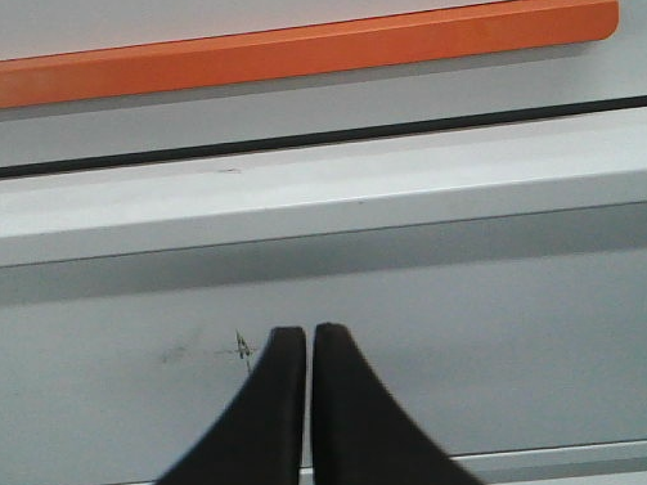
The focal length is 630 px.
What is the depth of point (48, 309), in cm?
37.4
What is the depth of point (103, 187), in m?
0.366
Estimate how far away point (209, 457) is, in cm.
7.5
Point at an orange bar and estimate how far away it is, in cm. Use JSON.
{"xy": [573, 17], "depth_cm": 33.9}
